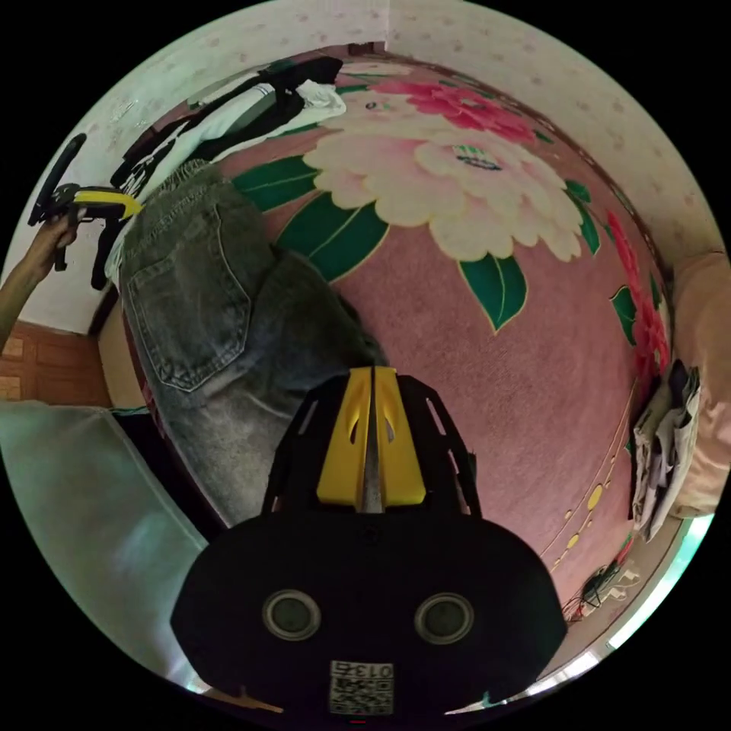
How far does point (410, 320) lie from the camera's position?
9.21 inches

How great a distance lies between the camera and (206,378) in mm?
203

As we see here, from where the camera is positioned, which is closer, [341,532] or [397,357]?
[341,532]

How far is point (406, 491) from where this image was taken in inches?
2.38

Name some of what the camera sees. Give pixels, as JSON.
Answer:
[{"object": "jeans", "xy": [229, 320]}]

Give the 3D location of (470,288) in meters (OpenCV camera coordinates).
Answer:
(0.131, -0.104, 0.240)

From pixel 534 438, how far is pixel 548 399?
0.194ft

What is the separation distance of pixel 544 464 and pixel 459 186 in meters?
0.453

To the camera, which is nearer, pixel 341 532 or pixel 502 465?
pixel 341 532

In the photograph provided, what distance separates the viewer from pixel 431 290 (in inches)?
9.34

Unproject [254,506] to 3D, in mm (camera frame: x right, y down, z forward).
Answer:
(-135, 162, 205)

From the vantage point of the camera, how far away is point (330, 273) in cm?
23.3

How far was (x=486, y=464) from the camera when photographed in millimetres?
226

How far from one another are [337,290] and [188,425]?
0.808 ft

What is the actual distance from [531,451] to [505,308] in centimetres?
19.8

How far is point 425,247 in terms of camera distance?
0.792ft

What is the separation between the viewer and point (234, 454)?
0.207 metres

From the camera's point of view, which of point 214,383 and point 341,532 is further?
point 214,383
